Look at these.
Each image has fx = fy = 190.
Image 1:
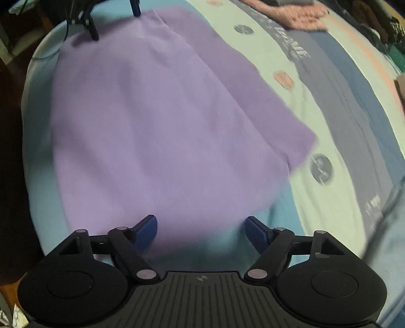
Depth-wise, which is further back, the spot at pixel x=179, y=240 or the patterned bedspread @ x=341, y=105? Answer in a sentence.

From the camera's viewpoint, the farther of the spot at pixel x=179, y=240 and the patterned bedspread @ x=341, y=105 is the patterned bedspread @ x=341, y=105.

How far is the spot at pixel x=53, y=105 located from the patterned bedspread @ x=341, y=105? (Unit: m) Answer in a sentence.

The straight-line distance between the spot at pixel x=53, y=105 and the patterned bedspread @ x=341, y=105 is 0.433 m.

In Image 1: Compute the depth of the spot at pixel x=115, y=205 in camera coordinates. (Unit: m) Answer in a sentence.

Looking through the camera, the spot at pixel x=115, y=205 is about 0.143 m away.

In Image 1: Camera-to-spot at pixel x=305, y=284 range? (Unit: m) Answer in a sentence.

From where the picture was taken, the spot at pixel x=305, y=284 is about 0.047 m away.

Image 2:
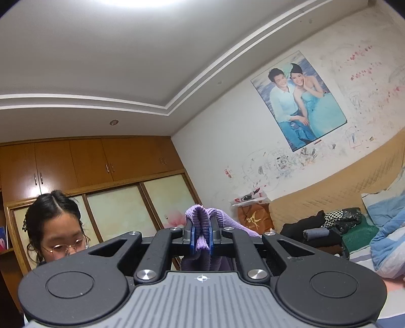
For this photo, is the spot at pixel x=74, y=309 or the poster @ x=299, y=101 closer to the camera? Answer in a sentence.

Depth-wise, of the spot at pixel x=74, y=309 and the poster @ x=299, y=101, the nearer is the spot at pixel x=74, y=309.

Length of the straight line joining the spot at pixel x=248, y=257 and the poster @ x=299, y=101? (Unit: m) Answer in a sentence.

The poster @ x=299, y=101 lies at a distance from the spot at pixel x=248, y=257 of about 2.159 m.

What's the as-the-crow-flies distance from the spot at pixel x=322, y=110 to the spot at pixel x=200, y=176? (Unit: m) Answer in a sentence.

The distance from the spot at pixel x=322, y=110 to the spot at pixel x=200, y=176 is 1.782 m.

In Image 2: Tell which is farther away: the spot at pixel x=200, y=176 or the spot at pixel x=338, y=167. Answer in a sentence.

Comparing the spot at pixel x=338, y=167 and the spot at pixel x=200, y=176, the more distant object is the spot at pixel x=200, y=176.

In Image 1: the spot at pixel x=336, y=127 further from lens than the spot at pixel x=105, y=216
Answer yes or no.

yes

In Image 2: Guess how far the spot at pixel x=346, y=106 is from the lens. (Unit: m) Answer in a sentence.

In camera coordinates, the spot at pixel x=346, y=106 has a depth of 1.449 m.

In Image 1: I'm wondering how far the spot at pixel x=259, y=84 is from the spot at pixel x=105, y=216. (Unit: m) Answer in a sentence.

A straight line from the spot at pixel x=105, y=216 to the spot at pixel x=259, y=84 would be 0.227 m long.

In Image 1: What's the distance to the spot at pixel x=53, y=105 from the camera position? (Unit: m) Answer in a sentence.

The estimated depth of the spot at pixel x=53, y=105 from the camera is 0.174 m.

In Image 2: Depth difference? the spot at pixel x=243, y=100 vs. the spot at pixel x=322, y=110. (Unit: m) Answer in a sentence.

With the spot at pixel x=322, y=110 set to zero depth, the spot at pixel x=243, y=100 sits at 0.516 m.

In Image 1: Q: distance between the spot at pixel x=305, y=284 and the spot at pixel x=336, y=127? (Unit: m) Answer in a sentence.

Measured point to point, the spot at pixel x=305, y=284 and the spot at pixel x=336, y=127 are 0.260 m apart.

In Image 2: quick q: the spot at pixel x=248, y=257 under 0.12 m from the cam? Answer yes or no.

yes

